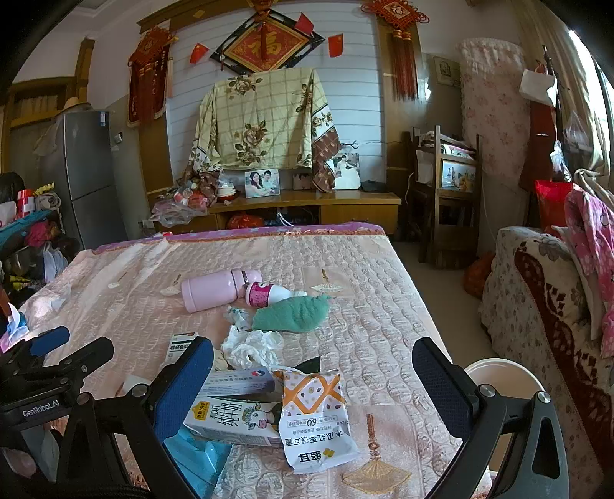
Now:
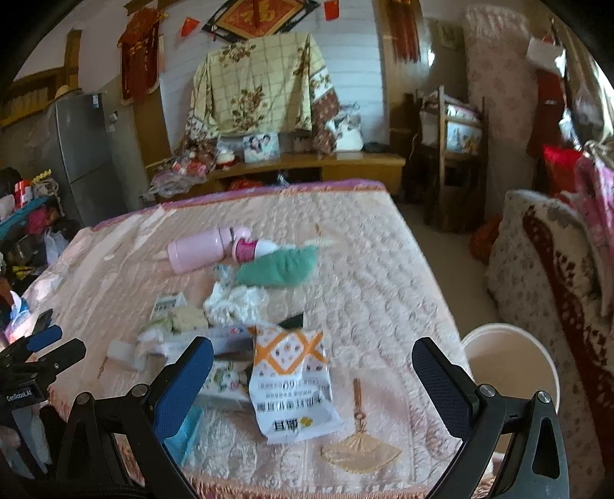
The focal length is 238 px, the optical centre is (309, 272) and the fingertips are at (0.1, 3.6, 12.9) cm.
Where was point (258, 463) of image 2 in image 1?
[285, 491]
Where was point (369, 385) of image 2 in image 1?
[381, 420]
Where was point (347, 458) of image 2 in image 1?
[365, 482]
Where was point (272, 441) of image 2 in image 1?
[298, 471]
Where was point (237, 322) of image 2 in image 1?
[256, 364]
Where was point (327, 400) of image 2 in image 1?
[346, 434]
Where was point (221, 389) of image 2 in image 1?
[250, 427]
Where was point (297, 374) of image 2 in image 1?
[319, 413]
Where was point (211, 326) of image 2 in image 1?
[231, 367]
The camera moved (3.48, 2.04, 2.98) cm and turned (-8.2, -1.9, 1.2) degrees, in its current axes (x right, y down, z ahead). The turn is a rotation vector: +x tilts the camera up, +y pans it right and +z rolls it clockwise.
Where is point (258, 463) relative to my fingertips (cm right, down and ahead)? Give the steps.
Match in image 1: (285, 491)
Lens distortion: too large to triangulate
Depth by eye ≈ 16.9 cm
Right of the camera ≈ -4.8 cm
Down from the camera ≈ 18.3 cm
Offset = (right, down, depth) - fingertips = (-4.8, 18.3, 16.9) - (0.1, 3.6, 12.9) = (-4.9, 14.7, 4.0) cm
Would closing now pinch that exact spot? no
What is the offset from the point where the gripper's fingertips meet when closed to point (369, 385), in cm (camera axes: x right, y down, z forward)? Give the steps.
Match in image 1: (381, 420)
Lens distortion: too large to triangulate
Depth by eye ≈ 23.2 cm
Right of the camera ≈ 6.6 cm
Down from the camera ≈ 12.3 cm
Offset = (right, down, depth) - fingertips = (6.6, 12.3, 23.2) - (0.1, 3.6, 12.9) = (6.5, 8.7, 10.3) cm
Would closing now pinch that exact spot? no
